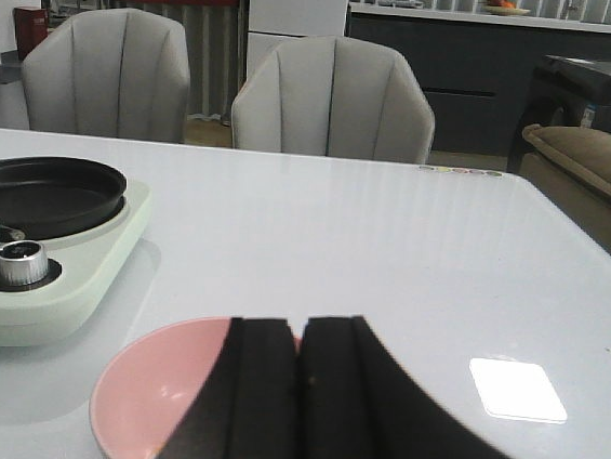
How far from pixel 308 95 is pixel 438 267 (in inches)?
33.28

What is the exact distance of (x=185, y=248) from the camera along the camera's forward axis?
1.903 ft

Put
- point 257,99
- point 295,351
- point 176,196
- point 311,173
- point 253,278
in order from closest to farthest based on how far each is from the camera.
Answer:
point 295,351
point 253,278
point 176,196
point 311,173
point 257,99

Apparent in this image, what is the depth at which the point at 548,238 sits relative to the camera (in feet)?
2.300

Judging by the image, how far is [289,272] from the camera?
0.557 metres

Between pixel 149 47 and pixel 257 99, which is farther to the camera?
pixel 149 47

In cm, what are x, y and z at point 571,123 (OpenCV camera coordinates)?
(89.4, -35.6, 182.8)

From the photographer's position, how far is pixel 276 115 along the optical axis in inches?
51.68

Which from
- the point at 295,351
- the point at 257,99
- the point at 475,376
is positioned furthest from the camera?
the point at 257,99

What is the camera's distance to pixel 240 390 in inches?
3.49

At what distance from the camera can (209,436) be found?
3.04 inches

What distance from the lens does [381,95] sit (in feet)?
4.330

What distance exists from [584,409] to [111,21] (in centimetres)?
158.9

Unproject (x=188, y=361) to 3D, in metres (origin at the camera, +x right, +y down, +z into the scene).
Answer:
(-0.078, 0.087, 0.355)

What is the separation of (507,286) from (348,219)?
0.213 m

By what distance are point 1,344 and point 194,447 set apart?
0.358 metres

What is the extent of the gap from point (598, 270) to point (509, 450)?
1.131 feet

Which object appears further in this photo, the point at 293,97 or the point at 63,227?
the point at 293,97

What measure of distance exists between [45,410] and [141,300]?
141 mm

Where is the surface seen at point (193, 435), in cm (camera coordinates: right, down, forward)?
(-1.6, 3.0, 7.8)

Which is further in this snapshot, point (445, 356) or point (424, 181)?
point (424, 181)

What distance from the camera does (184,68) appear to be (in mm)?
1494

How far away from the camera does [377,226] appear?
2.248 ft
